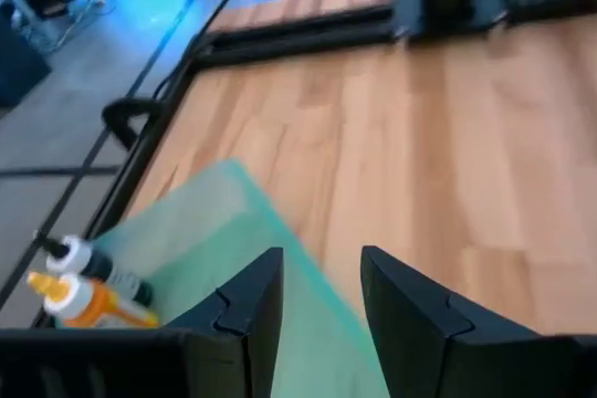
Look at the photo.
Query: Measure how far the small yellow-capped orange bottle at x=82, y=302 is from the gripper's fingertips.
A: 409 mm
B: 210 mm
C: 108 mm
D: 794 mm
Result: B: 210 mm
Query: How far forward of the tool tip is the black-capped bottle at x=74, y=258, along the tool axis?
A: 92 mm
B: 134 mm
Result: B: 134 mm
Query: need to line up on the yellow cap at x=44, y=283, how much each way
A: left 170 mm; up 72 mm
B: right 170 mm; down 72 mm
C: right 170 mm; up 72 mm
D: left 170 mm; down 72 mm
Result: D: left 170 mm; down 72 mm
Query: Along the tool's pointing axis, how far past the tip is the yellow cap at x=44, y=283?
A: 56 mm
B: 100 mm
Result: B: 100 mm
Query: Where's the black-capped bottle at x=74, y=258 relative to the claw, left or right?
A: right
B: left
Result: B: left
